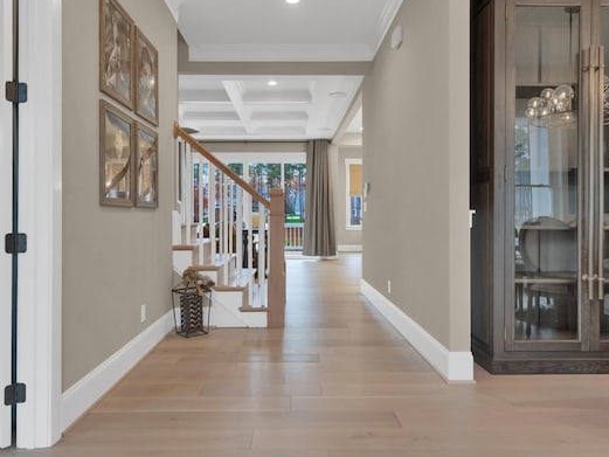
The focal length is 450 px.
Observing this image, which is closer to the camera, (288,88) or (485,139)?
(485,139)

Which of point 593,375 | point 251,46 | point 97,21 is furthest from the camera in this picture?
point 251,46

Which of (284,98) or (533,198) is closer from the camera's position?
(533,198)

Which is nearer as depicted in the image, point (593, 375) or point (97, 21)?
point (97, 21)

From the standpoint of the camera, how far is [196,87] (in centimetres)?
721

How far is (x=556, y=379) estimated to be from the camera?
2.84 metres

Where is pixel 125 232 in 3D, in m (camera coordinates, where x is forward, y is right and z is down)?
(2.87, -1.15, 0.02)

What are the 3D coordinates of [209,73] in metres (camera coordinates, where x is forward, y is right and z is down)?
(5.17, -1.09, -1.78)

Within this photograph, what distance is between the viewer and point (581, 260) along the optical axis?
293 cm

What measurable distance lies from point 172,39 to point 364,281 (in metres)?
3.66

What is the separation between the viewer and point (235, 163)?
11.4 meters

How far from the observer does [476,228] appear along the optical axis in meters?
3.17

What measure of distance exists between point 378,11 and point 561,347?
3.27 m

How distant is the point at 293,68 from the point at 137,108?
101 inches

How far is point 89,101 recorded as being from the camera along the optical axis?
2372 mm

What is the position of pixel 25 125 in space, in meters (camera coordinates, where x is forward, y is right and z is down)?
(1.88, -1.19, -0.44)

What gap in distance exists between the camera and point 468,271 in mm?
2778

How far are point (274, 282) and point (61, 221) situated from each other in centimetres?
233

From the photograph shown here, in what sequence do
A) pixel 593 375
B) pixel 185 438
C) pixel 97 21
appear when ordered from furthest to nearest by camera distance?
pixel 593 375
pixel 97 21
pixel 185 438

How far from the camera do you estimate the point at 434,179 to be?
306 cm

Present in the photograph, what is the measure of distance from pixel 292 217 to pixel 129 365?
9564 millimetres

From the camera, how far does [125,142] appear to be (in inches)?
113

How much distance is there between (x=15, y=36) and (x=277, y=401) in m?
2.13
